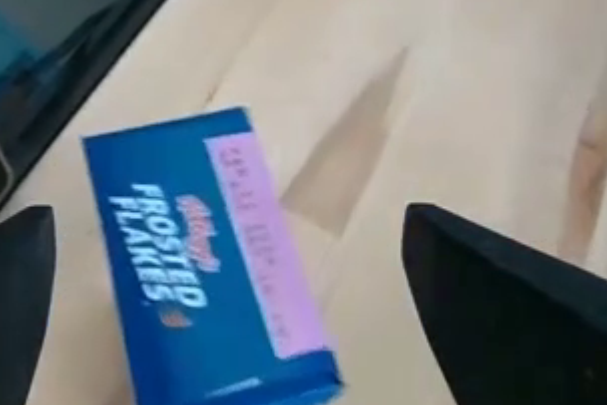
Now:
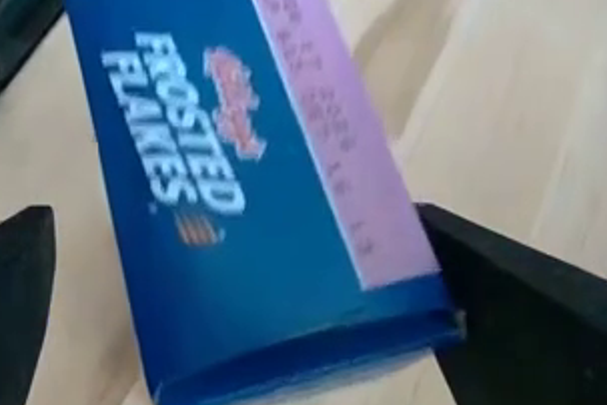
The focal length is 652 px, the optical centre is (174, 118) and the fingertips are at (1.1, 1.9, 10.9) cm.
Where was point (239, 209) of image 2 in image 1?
[202, 306]
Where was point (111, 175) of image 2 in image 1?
[117, 279]
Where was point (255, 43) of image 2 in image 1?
[213, 190]
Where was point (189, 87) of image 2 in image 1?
[169, 222]
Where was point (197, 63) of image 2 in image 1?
[174, 205]
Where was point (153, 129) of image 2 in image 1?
[144, 250]
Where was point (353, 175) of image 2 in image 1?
[275, 282]
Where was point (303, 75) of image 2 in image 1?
[245, 213]
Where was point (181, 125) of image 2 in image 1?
[163, 248]
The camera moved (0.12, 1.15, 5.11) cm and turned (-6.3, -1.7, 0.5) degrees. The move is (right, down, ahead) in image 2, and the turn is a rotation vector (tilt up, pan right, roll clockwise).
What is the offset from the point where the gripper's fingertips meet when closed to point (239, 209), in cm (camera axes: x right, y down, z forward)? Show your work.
Same point in image 1: (202, 306)
Lens distortion: small
Without the rotation = (202, 306) rotated by (6.3, 1.7, -0.5) degrees = (222, 230)
Parallax in y = 230 - 209 = 21 px
Pixels from centre = 230 - 118 = 112 px
Depth = (focal length · move down - pixels from centre · move ahead) / parallax = (652 · 1.15 - 112 · 5.11) / 21 = (749.8 - 572.32) / 21 = 177.48 / 21 = 8.5 cm
Right of the camera = (x - centre x) · depth / focal length = (239 - 174) · 8.5 / 652 = 0.8 cm
Down from the camera = (y - centre y) · depth / focal length = (209 - 118) · 8.5 / 652 = 1.2 cm
Offset = (right, down, depth) - fingertips = (0.8, 1.2, 8.5) - (1.1, 1.9, 10.9) = (-0.3, -0.7, -2.4) cm
Would closing now pinch that exact spot? maybe
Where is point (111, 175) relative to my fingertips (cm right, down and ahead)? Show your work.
Same point in image 1: (117, 279)
Lens distortion: small
Without the rotation = (117, 279) rotated by (6.3, 1.7, -0.5) degrees = (139, 205)
Parallax in y = 205 - 175 = 30 px
Pixels from centre = 205 - 118 = 87 px
Depth = (focal length · move down - pixels from centre · move ahead) / parallax = (652 · 1.15 - 87 · 5.11) / 30 = (749.8 - 444.57) / 30 = 305.23 / 30 = 10.2 cm
Right of the camera = (x - centre x) · depth / focal length = (111 - 174) · 10.2 / 652 = -1.0 cm
Down from the camera = (y - centre y) · depth / focal length = (175 - 118) · 10.2 / 652 = 0.9 cm
Offset = (right, down, depth) - fingertips = (-1.0, 0.9, 10.2) - (1.1, 1.9, 10.9) = (-2.1, -1.0, -0.7) cm
Would closing now pinch that exact spot? maybe
